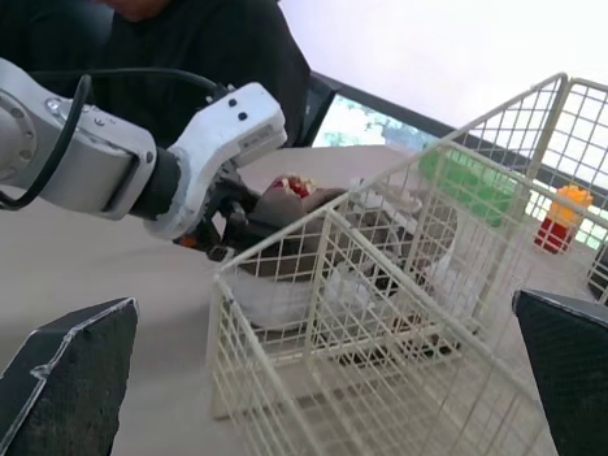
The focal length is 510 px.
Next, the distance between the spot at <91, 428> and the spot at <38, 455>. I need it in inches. 0.7in
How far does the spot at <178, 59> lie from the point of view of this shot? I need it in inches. 33.6in
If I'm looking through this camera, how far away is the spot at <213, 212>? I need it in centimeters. 34.4cm
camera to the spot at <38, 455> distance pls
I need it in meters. 0.061m
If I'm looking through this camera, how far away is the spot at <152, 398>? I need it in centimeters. 32.1cm
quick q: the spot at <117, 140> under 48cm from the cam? yes
